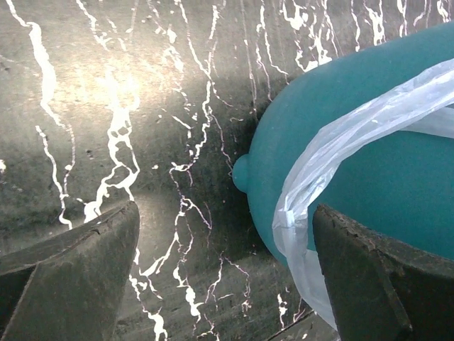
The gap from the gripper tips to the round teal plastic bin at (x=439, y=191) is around 9.0 centimetres.
